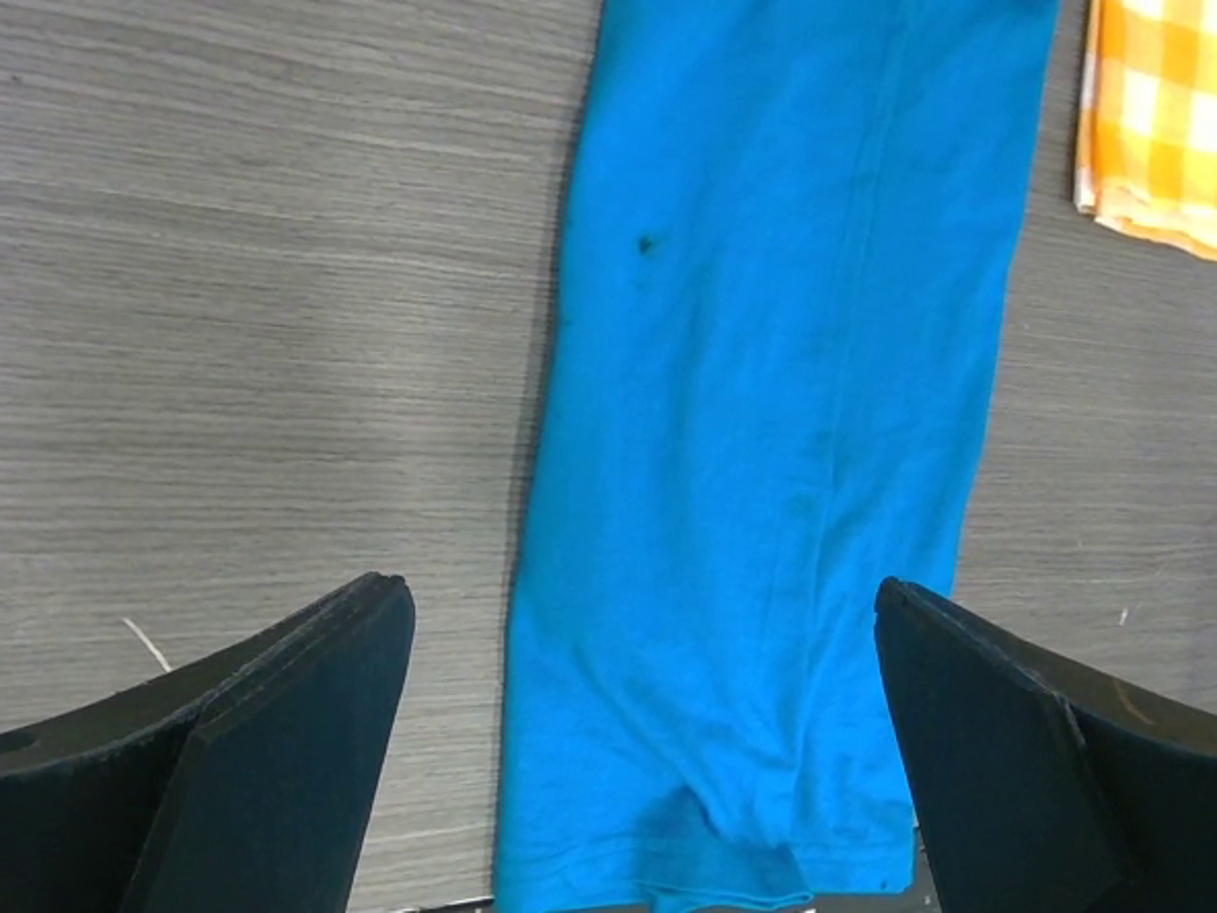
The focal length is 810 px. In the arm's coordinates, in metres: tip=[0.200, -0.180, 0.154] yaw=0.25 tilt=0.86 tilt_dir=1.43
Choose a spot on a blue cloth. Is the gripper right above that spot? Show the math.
Blue cloth: pixel (802, 179)
Spot straight below the gripper: (481, 515)
Error right in the image ≈ 0.120 m
Error up in the image ≈ 0.121 m
Image right, in the arm's axes = (cos(yaw), sin(yaw)) = (cos(0.25), sin(0.25)) = (0.969, 0.247)
Image up, in the arm's axes = (-sin(yaw), cos(yaw)) = (-0.247, 0.969)
Move = error right × image right + error up × image up = 0.120 × (0.969, 0.247) + 0.121 × (-0.247, 0.969) = (0.086, 0.147) m
Target = tip + move = (0.200, -0.180) + (0.086, 0.147) = (0.286, -0.033) m
Distance to move = √(0.086² + 0.147²) = 0.170 m
Lined up (within 0.02 m)? 0.170 ≥ 0.02, so no
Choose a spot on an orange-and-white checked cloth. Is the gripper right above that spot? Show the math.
Orange-and-white checked cloth: pixel (1199, 87)
Spot straight below the gripper: (481, 515)
Error right in the image ≈ 0.335 m
Error up in the image ≈ 0.187 m
Image right, in the arm's axes = (cos(yaw), sin(yaw)) = (cos(0.25), sin(0.25)) = (0.969, 0.247)
Image up, in the arm's axes = (-sin(yaw), cos(yaw)) = (-0.247, 0.969)
Move = error right × image right + error up × image up = 0.335 × (0.969, 0.247) + 0.187 × (-0.247, 0.969) = (0.278, 0.264) m
Target = tip + move = (0.200, -0.180) + (0.278, 0.264) = (0.478, 0.084) m
Distance to move = √(0.278² + 0.264²) = 0.383 m
Lined up (within 0.02 m)? 0.383 ≥ 0.02, so no
